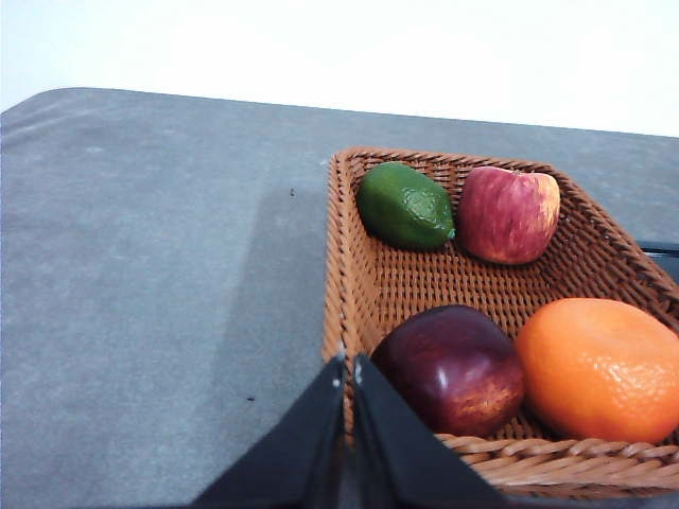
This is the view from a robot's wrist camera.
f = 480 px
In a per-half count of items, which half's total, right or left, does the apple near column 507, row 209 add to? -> right
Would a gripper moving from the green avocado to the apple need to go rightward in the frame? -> yes
